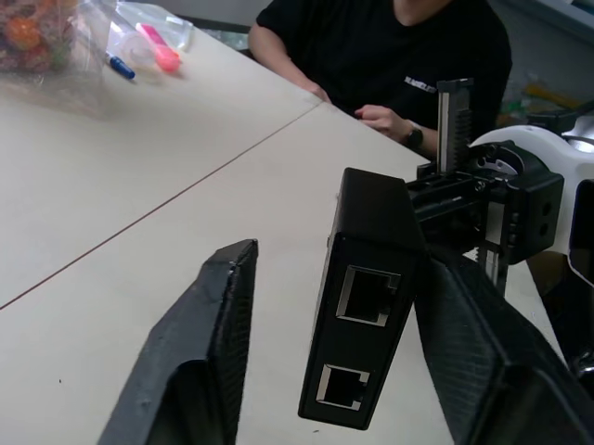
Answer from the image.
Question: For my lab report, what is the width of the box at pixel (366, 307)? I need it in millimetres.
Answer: 22 millimetres.

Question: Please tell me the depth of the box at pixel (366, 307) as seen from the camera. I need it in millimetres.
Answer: 89 millimetres.

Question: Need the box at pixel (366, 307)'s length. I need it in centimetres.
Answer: 7.6 centimetres.

